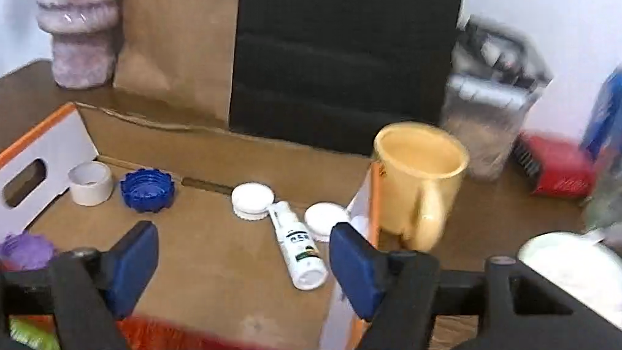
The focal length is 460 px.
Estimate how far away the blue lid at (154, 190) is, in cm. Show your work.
Real span ≈ 5.6 cm
Endpoints: (120, 190), (175, 190)
Span in pixels = 175 - 120 = 55 px
Depth = focal length * real span / span in pixels = 460 * 5.6 / 55 = 46.8 cm
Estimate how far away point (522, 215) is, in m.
0.453
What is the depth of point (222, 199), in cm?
46.3
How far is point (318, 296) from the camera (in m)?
0.356
